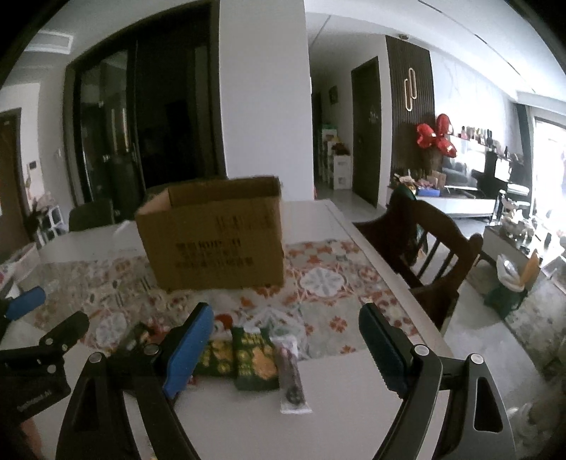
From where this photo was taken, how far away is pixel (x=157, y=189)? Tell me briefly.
Estimated at 2.4 ft.
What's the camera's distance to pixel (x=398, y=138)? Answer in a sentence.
It's roughly 6.7 ft from the lens.
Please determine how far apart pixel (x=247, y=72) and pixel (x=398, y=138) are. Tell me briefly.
Roughly 5.9 ft in a straight line.
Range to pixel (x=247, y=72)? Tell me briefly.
3.5 ft, roughly.
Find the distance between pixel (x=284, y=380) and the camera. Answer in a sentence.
That's 0.6 ft.
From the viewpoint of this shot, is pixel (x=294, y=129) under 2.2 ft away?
No.
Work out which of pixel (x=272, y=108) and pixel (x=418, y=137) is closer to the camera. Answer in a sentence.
Pixel (x=272, y=108) is nearer the lens.
